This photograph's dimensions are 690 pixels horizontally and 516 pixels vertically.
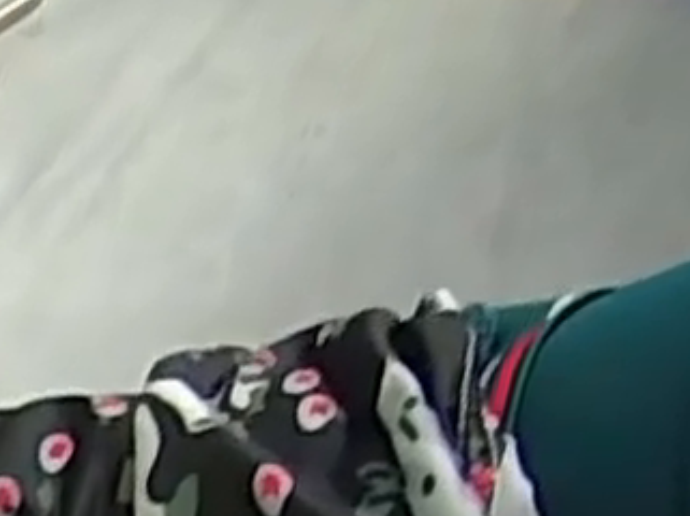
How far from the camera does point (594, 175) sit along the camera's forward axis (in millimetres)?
630

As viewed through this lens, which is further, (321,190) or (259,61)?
(259,61)

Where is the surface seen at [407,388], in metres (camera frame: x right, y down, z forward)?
(0.010, 0.020, 0.257)

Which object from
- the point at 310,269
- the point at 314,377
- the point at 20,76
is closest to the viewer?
the point at 314,377

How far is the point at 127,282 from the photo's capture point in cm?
55.8

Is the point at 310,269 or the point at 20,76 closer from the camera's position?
the point at 310,269

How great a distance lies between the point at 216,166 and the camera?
61.3cm

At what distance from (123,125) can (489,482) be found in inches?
15.70

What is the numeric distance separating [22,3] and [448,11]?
0.176m

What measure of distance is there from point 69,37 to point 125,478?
0.429m

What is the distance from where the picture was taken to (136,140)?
0.622 m

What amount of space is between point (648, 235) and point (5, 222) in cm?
22.9

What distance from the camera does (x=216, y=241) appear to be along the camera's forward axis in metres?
0.580

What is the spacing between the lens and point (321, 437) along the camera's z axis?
270mm

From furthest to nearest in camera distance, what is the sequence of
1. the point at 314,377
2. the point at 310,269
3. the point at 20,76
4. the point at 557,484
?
the point at 20,76 > the point at 310,269 > the point at 314,377 > the point at 557,484

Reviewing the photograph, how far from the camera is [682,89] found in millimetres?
662

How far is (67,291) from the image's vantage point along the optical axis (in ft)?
1.809

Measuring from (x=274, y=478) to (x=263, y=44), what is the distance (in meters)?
0.435

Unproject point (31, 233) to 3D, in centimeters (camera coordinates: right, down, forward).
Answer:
(-10.8, -0.9, 57.4)

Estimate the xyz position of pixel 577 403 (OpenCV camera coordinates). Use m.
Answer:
(0.036, 0.023, 0.260)

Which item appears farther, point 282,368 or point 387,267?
point 387,267

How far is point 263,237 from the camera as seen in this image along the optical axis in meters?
0.585
